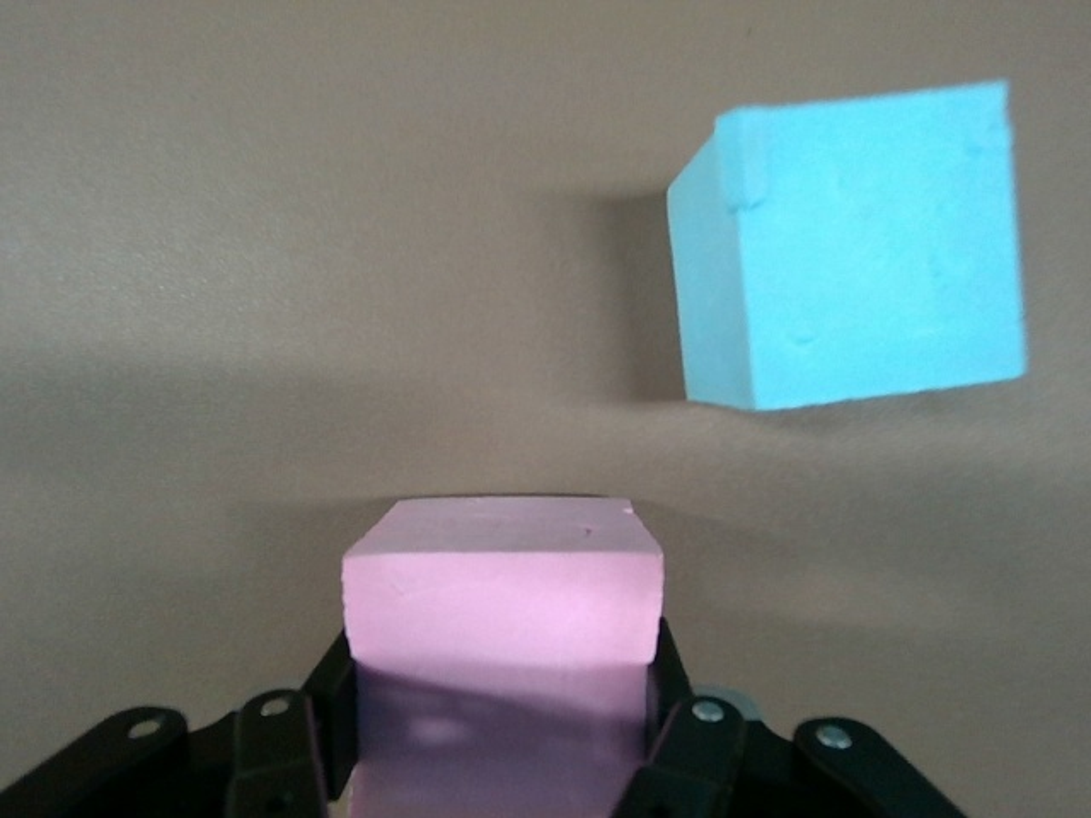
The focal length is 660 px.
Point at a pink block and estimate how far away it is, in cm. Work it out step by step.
Location: (502, 614)
Edge pixels: (355, 657), (652, 657)
Span in pixels = 652 - 355 = 297 px
True span ≈ 5.7 cm
Distance from the camera = focal length * true span / span in pixels = 660 * 5.7 / 297 = 12.7 cm
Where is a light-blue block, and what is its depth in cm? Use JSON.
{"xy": [846, 230], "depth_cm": 13.2}
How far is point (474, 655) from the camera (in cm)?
12.5
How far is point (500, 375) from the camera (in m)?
0.192
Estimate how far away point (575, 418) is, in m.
0.193
